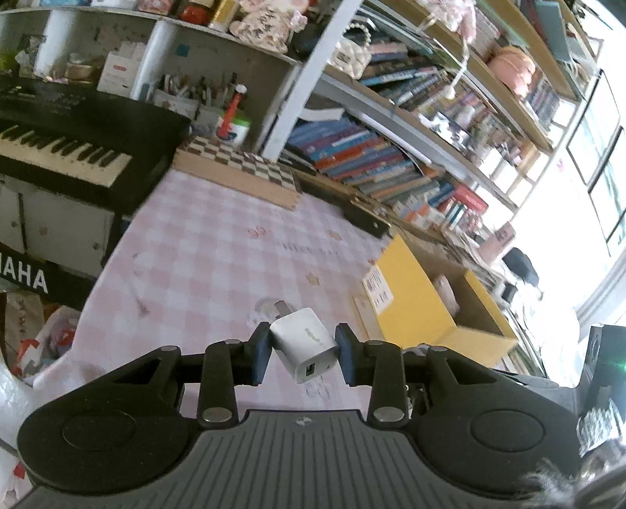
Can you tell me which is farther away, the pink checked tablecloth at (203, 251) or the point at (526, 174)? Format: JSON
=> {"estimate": "point at (526, 174)"}
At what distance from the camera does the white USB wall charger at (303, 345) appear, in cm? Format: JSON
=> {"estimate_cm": 13.0}
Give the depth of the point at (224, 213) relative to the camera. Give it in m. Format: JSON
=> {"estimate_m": 0.495}
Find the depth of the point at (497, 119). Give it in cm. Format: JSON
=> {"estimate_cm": 75.8}
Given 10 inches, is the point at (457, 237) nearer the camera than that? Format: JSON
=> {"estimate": false}
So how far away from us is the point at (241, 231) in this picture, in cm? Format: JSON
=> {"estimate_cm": 48.2}
